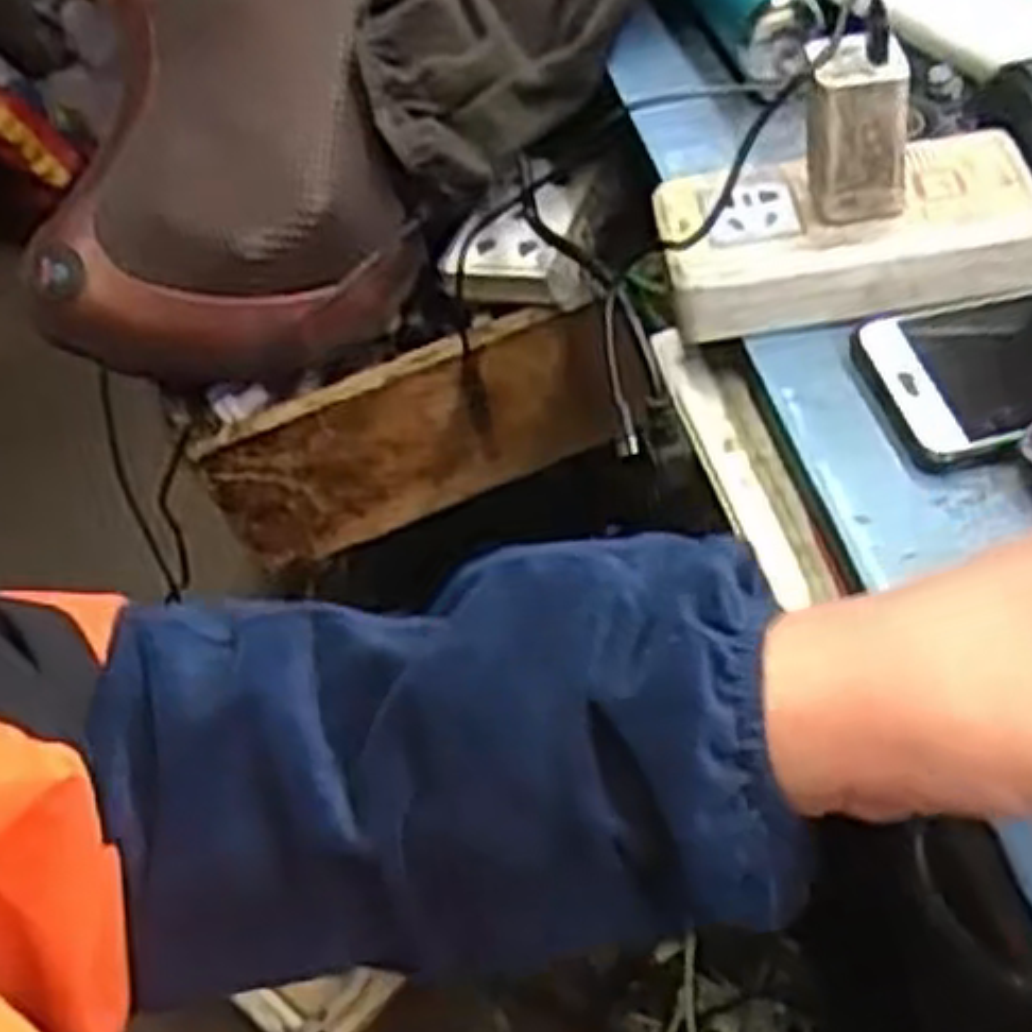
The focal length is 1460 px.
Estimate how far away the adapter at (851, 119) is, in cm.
54.3
